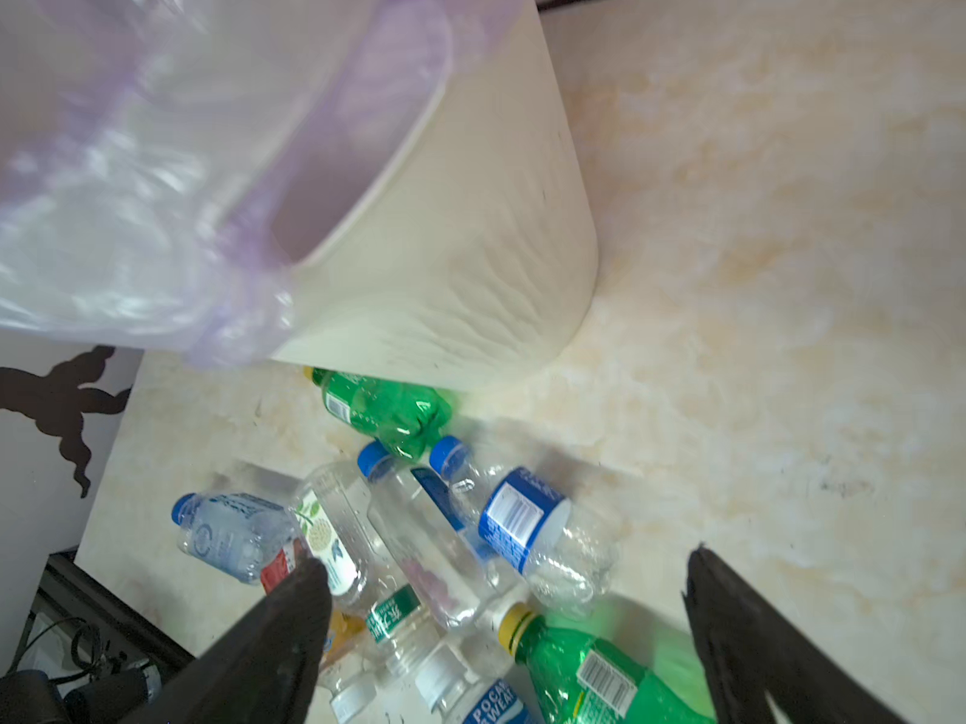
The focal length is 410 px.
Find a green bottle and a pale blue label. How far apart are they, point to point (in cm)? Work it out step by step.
Green bottle: pixel (593, 687), depth ≈ 23.5 cm
Pale blue label: pixel (517, 512), depth ≈ 27.5 cm
Gap in the image plane ≈ 9.0 cm
Depth gap = 27.5 - 23.5 = 4.0 cm
Straight-line distance = sqrt(gap in the image plane^2 + depth gap^2) = sqrt(9.0^2 + 4.0^2) = 9.8 cm
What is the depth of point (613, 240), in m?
0.350
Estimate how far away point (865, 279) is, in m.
0.271
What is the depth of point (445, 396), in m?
0.382
